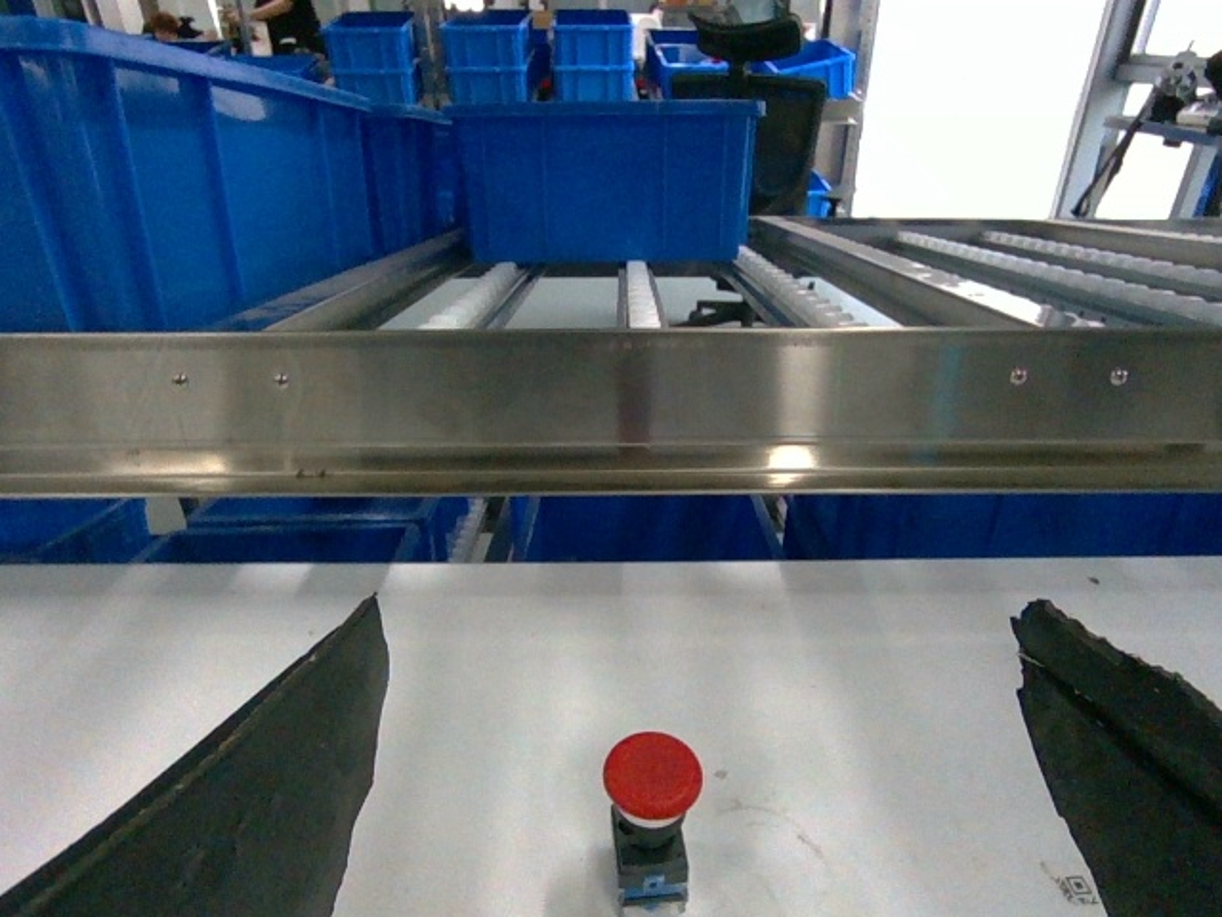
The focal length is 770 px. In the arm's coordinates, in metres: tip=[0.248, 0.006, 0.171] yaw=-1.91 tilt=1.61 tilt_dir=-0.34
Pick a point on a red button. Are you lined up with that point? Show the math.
Red button: pixel (653, 803)
Spot straight below the gripper: below the image
Error right in the image ≈ 0.002 m
Error up in the image ≈ 0.113 m
Image right, in the arm's axes = (cos(yaw), sin(yaw)) = (cos(-1.91), sin(-1.91)) = (-0.333, -0.943)
Image up, in the arm's axes = (-sin(yaw), cos(yaw)) = (0.943, -0.333)
Move = error right · image right + error up · image up = 0.002 · (-0.333, -0.943) + 0.113 · (0.943, -0.333) = (0.106, -0.040) m
Goal = tip + move = (0.248, 0.006) + (0.106, -0.040) = (0.354, -0.034) m
Length of the move = √(0.106² + (-0.040)²) = 0.113 m
Lined up (within 0.02 m)? 0.113 ≥ 0.02, so no
